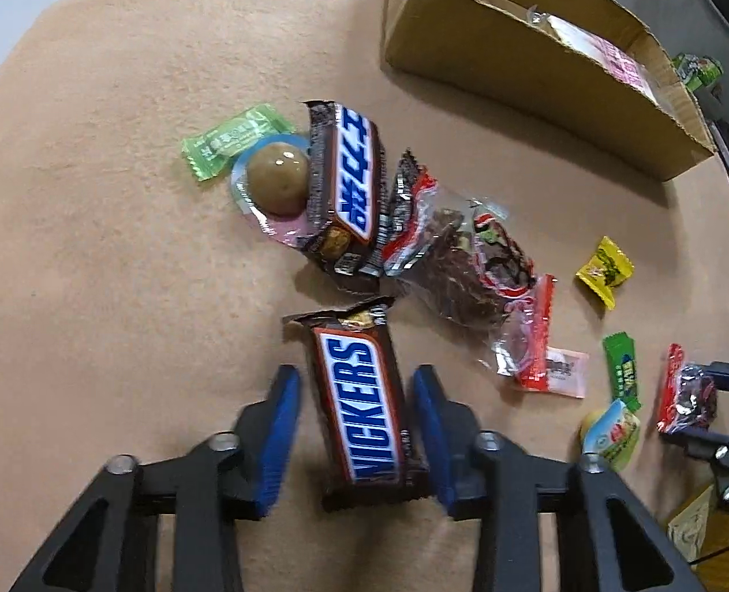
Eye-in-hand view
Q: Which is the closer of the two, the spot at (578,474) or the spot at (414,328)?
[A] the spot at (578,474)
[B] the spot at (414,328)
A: A
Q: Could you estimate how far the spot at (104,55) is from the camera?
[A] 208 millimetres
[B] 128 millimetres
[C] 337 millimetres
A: B
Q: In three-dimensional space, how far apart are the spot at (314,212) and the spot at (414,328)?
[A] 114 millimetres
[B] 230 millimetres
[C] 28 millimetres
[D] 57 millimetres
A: D
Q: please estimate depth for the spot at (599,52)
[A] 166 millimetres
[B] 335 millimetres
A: A
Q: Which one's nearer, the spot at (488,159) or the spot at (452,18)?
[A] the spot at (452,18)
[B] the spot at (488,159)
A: A
